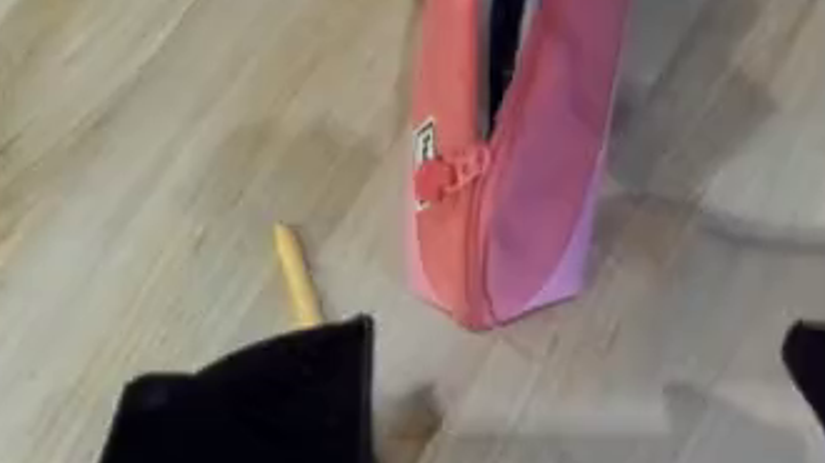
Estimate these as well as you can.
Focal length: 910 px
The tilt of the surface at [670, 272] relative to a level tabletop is 0°.
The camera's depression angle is 71°.
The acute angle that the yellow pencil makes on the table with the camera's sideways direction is 71°.
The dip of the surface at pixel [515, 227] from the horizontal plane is 65°.
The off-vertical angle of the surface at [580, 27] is 45°.
